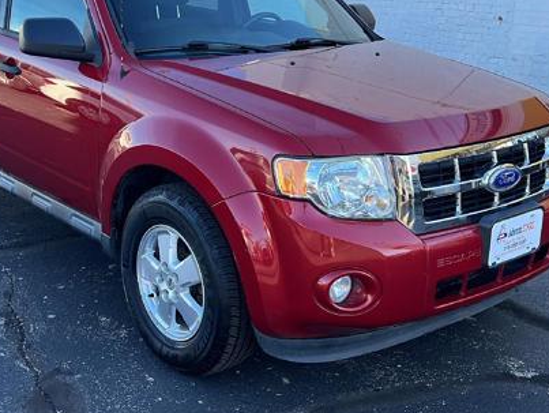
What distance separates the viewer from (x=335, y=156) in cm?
285

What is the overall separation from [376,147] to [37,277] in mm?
2353

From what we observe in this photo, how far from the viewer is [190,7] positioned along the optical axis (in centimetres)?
392

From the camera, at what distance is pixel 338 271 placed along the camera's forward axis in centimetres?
284

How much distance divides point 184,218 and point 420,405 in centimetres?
124

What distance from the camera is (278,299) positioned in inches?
114

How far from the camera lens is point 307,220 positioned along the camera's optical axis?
283cm

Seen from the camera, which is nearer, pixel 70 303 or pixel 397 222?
pixel 397 222

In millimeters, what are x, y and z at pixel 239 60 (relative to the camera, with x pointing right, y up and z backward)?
(-161, 664, -3602)

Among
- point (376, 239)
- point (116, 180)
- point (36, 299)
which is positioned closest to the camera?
point (376, 239)

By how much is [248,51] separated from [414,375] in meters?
1.66

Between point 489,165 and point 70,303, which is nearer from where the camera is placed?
point 489,165

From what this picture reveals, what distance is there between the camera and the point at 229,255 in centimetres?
306

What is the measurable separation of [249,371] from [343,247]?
1014 mm

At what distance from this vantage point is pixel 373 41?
4400 millimetres

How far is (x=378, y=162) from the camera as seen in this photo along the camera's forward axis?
114 inches

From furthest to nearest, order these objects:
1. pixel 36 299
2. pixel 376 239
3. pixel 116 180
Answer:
pixel 36 299 → pixel 116 180 → pixel 376 239

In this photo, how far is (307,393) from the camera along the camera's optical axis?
344 centimetres

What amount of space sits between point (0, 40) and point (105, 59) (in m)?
1.01

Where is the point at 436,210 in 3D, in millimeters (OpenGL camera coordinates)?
(595, -13, -2993)

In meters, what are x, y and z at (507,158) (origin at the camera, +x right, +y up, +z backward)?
(0.92, 0.19, -3.24)

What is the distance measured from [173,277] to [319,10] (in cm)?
192
